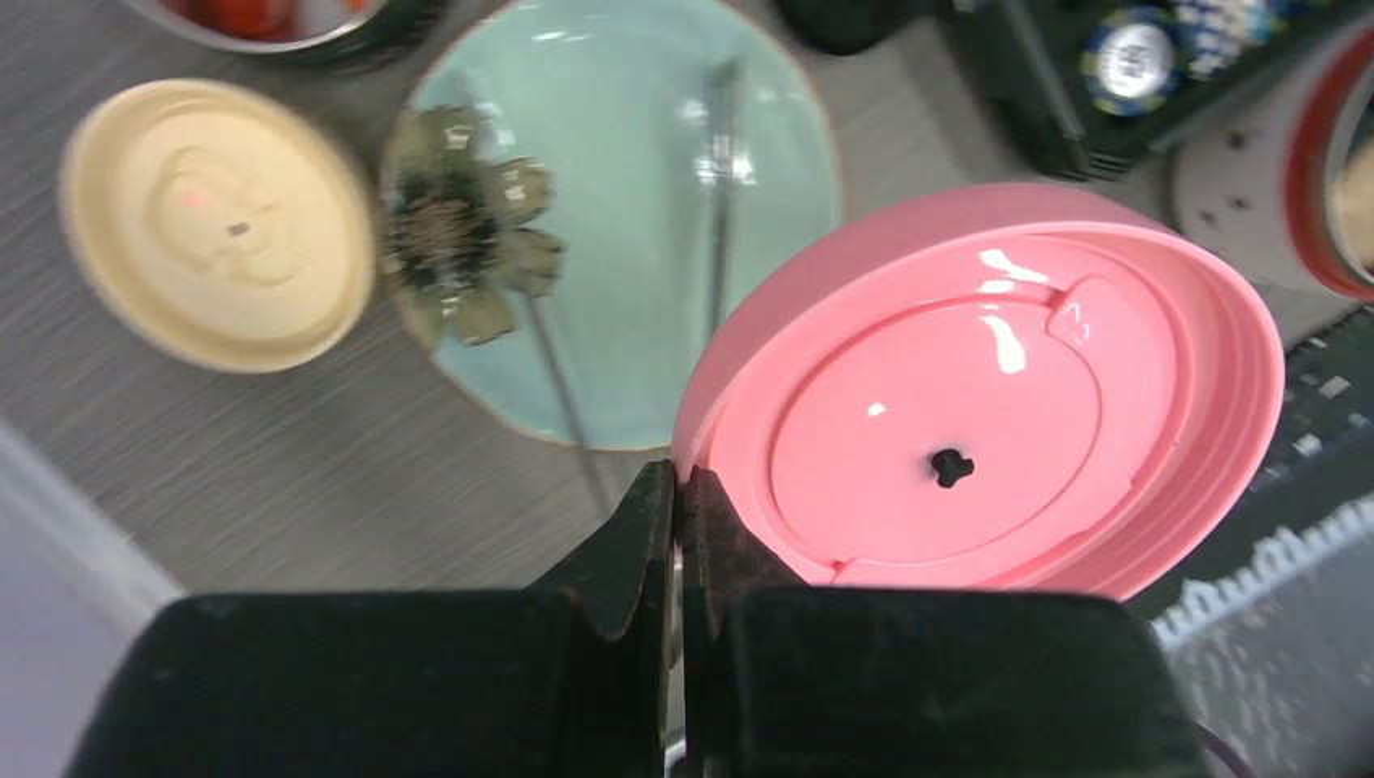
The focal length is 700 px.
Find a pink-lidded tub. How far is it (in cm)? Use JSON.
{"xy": [985, 396], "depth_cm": 14.6}
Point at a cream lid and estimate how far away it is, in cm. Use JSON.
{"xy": [216, 203], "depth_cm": 28.9}
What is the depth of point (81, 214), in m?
0.276
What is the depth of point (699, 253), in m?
0.316
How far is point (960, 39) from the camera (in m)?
0.303
